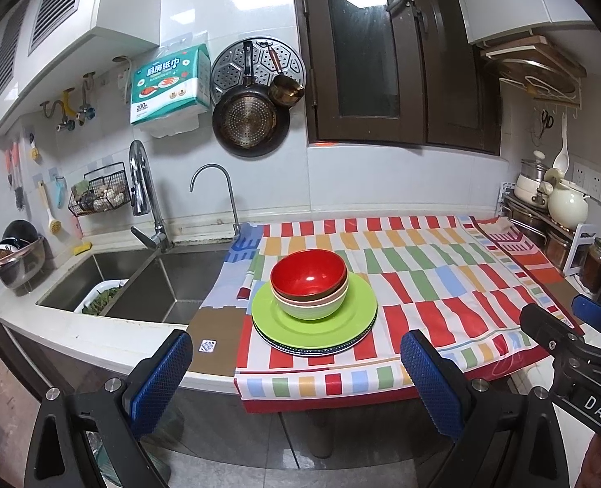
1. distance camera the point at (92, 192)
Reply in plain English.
The point at (92, 192) is at a depth of 72.9 cm.
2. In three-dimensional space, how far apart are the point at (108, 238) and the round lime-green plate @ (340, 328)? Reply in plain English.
The vector from the point at (108, 238) to the round lime-green plate @ (340, 328) has a length of 101.0 cm.
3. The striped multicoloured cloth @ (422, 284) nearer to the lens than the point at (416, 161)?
Yes.
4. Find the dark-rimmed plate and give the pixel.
(311, 343)
